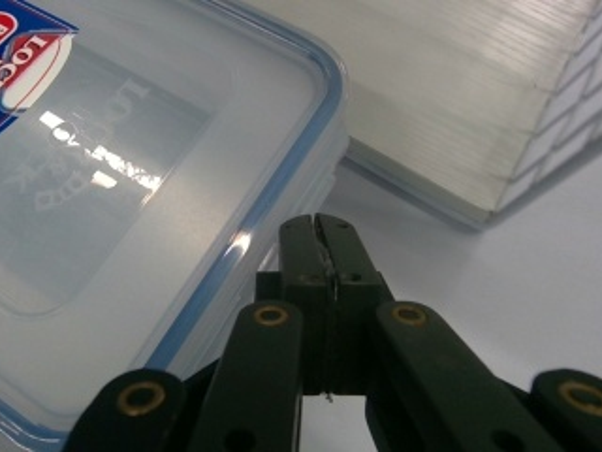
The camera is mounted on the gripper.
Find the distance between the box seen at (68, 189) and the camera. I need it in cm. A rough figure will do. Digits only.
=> 16
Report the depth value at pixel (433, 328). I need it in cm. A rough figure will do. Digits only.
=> 7
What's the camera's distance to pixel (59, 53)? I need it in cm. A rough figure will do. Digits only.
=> 17
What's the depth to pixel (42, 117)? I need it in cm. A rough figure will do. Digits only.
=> 17
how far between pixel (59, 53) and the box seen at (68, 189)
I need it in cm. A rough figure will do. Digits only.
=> 6
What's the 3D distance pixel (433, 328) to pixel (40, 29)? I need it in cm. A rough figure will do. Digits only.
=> 21
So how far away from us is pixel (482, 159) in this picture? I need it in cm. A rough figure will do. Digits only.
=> 17
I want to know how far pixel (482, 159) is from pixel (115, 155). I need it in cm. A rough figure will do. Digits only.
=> 15
